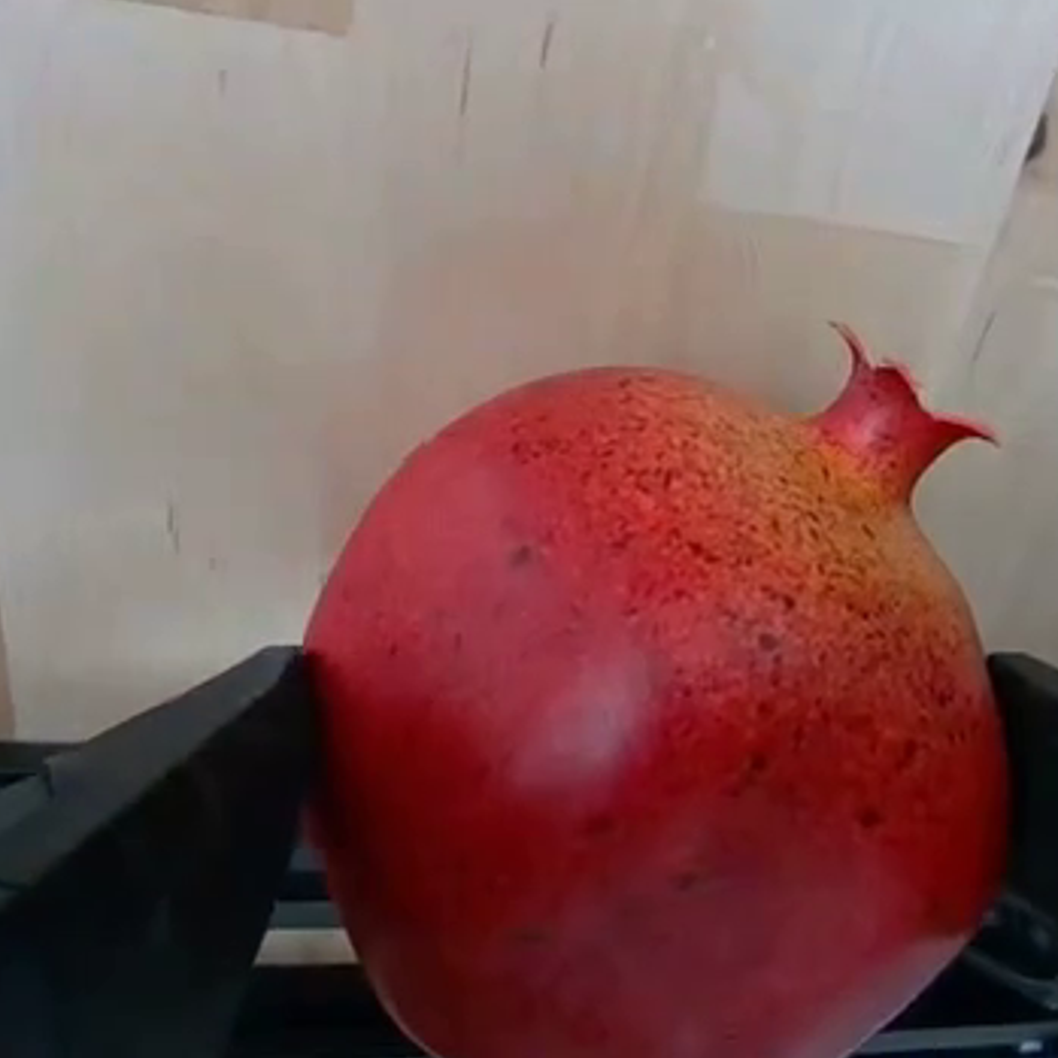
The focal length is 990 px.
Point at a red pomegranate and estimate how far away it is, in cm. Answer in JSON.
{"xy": [662, 732], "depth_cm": 7.8}
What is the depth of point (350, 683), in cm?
9.2
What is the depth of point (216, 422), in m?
0.12
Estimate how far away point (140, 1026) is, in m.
0.07
